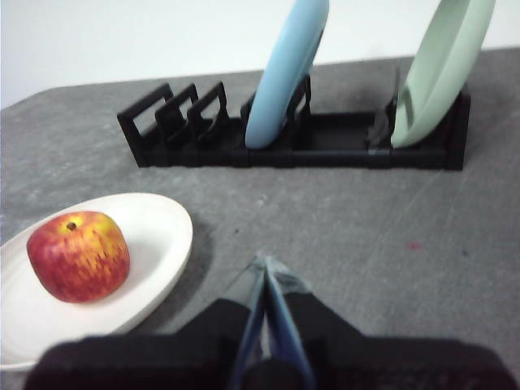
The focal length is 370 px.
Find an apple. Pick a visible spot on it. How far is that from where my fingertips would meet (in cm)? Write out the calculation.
Where the fingertips would meet: at (266, 264), depth ≈ 13.4 cm
Apple: at (78, 253), depth ≈ 27.3 cm
Forward = object depth − fingertip depth = 27.3 − 13.4 = 13.9 cm
Right of the fingertips ≈ -13.9 cm
Down from the fingertips ≈ 1.9 cm
Distance = √(forward² + right² + down²) = √(13.9² + (-13.9)² + 1.9²) = 19.7 cm
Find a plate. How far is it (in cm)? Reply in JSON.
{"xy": [289, 64], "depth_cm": 34.4}
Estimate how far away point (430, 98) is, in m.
0.303
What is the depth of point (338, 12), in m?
0.683
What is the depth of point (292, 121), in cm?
41.5
